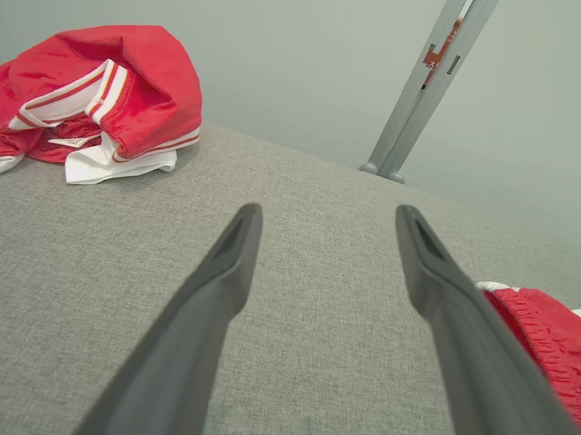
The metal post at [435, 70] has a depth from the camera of 583 millimetres.
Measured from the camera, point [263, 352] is 198 millimetres away.
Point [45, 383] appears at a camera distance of 164 millimetres.
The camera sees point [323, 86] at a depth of 627 millimetres.
